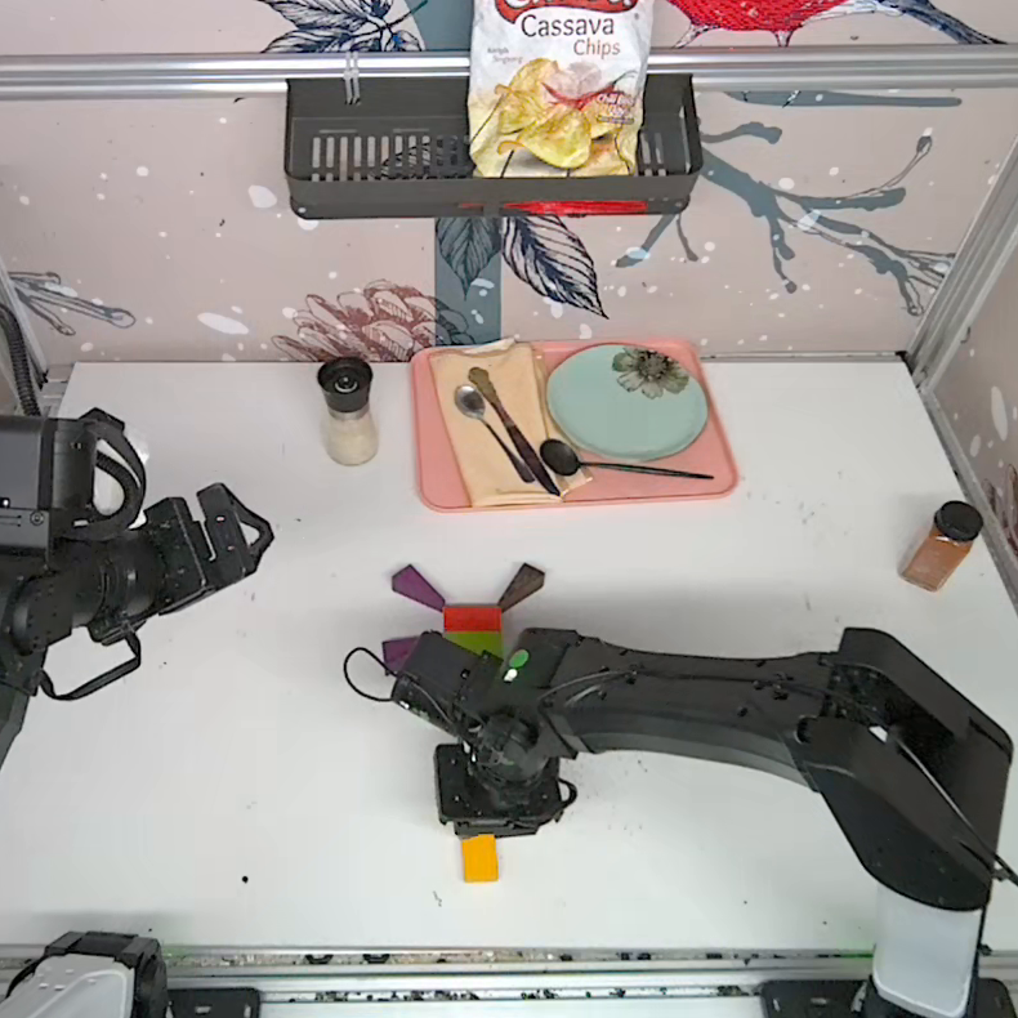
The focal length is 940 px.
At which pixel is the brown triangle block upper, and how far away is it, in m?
(528, 579), 0.993 m
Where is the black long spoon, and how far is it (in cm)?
(558, 455), 110.8 cm
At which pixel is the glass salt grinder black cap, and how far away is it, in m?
(352, 440), 1.091 m
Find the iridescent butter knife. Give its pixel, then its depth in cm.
(544, 477), 110.3 cm
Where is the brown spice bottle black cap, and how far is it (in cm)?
(932, 563), 97.6 cm
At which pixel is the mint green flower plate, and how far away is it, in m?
(599, 401), 1.166 m
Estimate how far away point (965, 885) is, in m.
0.47
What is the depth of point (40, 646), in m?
0.46
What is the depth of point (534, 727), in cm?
61.1
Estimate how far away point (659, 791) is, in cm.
87.8
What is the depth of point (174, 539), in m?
0.60
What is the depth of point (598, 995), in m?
0.78
